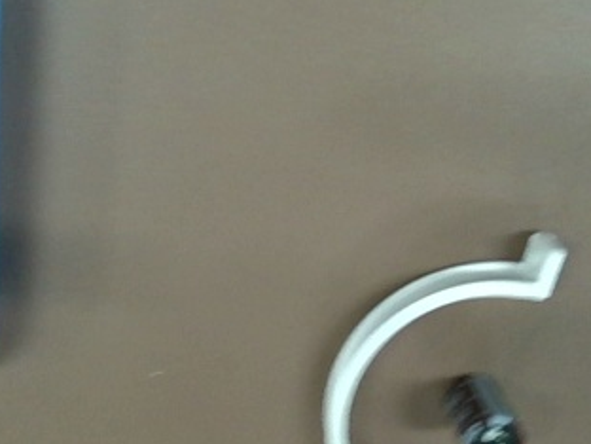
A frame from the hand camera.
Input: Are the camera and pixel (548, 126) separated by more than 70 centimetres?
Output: No.
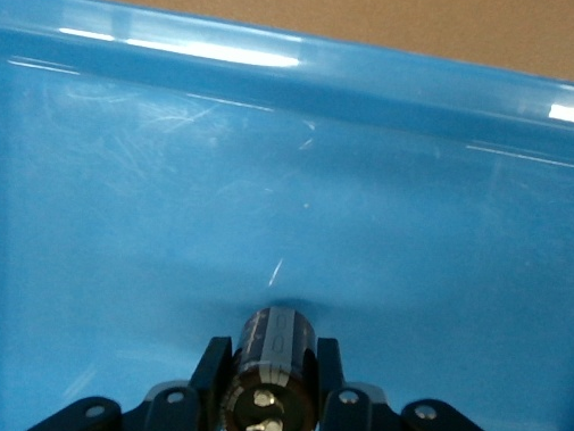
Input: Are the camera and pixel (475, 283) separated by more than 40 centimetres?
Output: No.
